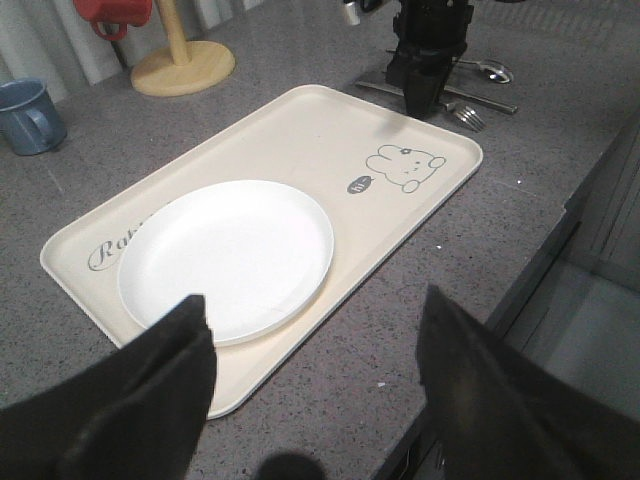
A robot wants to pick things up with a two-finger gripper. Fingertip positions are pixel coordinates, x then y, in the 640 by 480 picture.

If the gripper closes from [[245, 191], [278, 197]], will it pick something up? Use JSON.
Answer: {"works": false, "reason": "too_narrow"}

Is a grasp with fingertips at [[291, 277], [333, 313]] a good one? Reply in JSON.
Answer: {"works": true}

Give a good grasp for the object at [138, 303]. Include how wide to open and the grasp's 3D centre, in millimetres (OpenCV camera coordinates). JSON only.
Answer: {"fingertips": [[302, 228], [337, 216]], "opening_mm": 35, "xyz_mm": [-1, 4, 448]}

